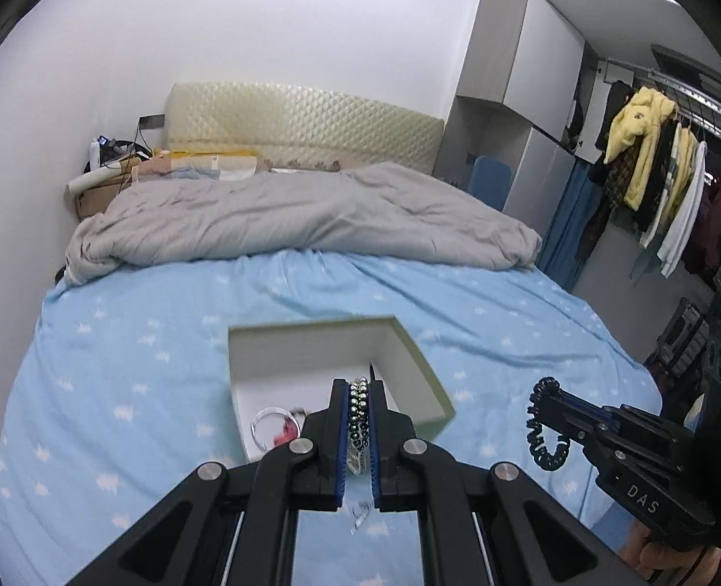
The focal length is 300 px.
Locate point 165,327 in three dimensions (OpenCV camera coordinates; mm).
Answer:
(-352, 57, 452)

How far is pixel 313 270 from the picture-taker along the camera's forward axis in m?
0.705

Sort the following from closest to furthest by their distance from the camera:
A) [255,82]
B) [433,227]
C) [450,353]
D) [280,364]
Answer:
[280,364] → [450,353] → [433,227] → [255,82]

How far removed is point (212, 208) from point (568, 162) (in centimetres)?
253.3

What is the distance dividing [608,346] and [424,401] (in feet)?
2.834

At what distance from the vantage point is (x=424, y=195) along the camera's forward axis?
4.005 ft

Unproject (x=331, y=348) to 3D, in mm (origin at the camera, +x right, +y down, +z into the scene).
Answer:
(-43, 82, 435)

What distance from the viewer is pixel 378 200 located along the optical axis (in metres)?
1.152

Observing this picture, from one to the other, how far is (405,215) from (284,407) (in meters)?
0.932

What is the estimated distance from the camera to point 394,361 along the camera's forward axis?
1.460 ft

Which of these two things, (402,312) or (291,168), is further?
(291,168)

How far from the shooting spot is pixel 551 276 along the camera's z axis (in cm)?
227.1

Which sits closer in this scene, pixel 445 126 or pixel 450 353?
pixel 450 353

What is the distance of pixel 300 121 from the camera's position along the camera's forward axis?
1520 millimetres

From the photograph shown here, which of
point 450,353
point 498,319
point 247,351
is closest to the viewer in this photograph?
point 247,351

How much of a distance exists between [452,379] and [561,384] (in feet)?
1.015

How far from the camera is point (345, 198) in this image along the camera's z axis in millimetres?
871

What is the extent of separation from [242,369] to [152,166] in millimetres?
1281

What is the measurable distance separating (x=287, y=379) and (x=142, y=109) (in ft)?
6.022

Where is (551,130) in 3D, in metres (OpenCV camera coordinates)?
(1.384, -1.207, 1.596)

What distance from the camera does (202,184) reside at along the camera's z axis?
1.007 meters

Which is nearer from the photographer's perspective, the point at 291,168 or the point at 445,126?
the point at 291,168

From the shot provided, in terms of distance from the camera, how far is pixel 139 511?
198 mm
